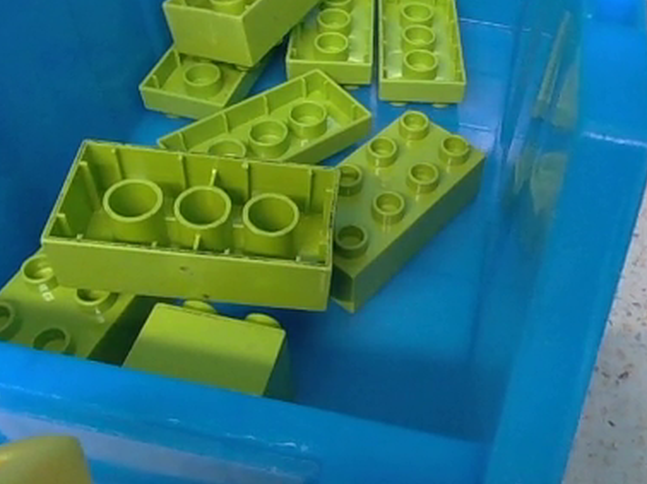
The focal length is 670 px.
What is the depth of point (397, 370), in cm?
18.4
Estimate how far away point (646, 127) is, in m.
0.089
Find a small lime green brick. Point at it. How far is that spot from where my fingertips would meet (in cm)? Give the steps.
Where the fingertips would meet: pixel (418, 469), depth ≈ 9.3 cm
Small lime green brick: pixel (423, 69), depth ≈ 24.4 cm
Forward = object depth - fingertip depth = 24.4 - 9.3 = 15.1 cm
Right of the fingertips ≈ 0.4 cm
Down from the fingertips ≈ -9.0 cm
Total distance = √(forward² + right² + down²) = √(15.1² + 0.4² + (-9.0)²) = 17.6 cm
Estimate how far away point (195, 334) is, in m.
0.150
